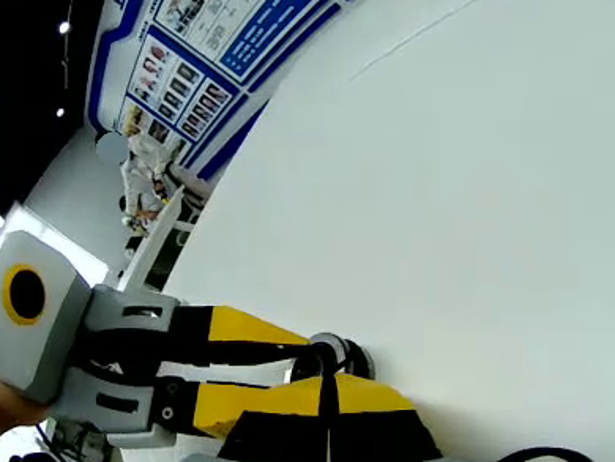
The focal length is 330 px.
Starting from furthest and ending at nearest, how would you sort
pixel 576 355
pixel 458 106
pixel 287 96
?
pixel 287 96 → pixel 458 106 → pixel 576 355

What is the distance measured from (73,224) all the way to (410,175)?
14.672ft

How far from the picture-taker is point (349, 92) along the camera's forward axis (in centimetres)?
39.0

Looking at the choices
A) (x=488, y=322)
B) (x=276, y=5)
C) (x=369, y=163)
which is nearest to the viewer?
(x=488, y=322)

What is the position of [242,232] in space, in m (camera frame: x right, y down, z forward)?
(-0.081, 0.002, 0.408)

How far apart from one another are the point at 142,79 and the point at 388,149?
11.444ft

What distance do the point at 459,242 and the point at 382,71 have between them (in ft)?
0.91

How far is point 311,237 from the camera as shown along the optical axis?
0.833ft

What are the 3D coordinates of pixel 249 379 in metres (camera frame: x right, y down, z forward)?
(-0.040, 0.101, 0.211)

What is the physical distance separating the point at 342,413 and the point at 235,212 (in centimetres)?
42.5

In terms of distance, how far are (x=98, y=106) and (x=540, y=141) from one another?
177.75 inches

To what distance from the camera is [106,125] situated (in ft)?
12.04

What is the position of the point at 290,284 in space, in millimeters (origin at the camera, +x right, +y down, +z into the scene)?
(-12, 39, 239)

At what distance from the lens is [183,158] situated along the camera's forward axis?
3.82 m

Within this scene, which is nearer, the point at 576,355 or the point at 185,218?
the point at 576,355

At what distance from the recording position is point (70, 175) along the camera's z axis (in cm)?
356.2

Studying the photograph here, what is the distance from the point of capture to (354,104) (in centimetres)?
35.1

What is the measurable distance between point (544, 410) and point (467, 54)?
254 millimetres

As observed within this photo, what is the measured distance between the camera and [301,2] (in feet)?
6.21

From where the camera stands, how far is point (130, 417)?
114 millimetres

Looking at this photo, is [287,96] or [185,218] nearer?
[287,96]

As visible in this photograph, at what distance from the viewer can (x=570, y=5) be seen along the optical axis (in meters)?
0.14
